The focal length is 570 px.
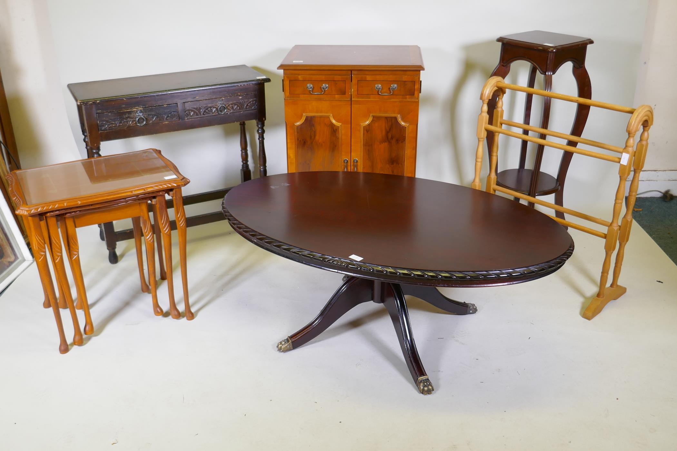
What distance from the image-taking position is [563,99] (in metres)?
2.61

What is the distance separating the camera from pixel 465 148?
3957mm

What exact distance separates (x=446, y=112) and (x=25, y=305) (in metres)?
2.76

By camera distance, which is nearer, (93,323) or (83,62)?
(93,323)

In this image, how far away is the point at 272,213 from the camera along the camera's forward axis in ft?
7.63

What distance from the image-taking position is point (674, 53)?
3844mm

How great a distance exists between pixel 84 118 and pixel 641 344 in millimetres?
2849

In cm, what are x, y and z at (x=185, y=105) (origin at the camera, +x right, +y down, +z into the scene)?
(-83, -65, 309)

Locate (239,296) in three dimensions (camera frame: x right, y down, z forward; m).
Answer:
(-0.51, 0.37, 2.95)

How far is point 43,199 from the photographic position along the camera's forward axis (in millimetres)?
2316

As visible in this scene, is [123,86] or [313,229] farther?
[123,86]

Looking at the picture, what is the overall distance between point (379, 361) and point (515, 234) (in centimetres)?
80

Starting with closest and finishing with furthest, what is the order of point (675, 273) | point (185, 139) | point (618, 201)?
point (618, 201)
point (675, 273)
point (185, 139)

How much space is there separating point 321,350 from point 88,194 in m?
1.19

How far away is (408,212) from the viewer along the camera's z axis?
232cm

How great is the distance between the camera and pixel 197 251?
135 inches

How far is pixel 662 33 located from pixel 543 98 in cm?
97

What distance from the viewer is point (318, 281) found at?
10.2ft

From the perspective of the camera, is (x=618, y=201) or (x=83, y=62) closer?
(x=618, y=201)

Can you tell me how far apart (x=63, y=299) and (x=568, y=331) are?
244 centimetres

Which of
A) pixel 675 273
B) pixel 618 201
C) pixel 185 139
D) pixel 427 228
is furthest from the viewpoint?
pixel 185 139

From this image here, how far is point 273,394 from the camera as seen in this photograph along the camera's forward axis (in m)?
2.26

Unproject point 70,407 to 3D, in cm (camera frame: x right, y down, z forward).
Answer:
(-104, 70, 221)
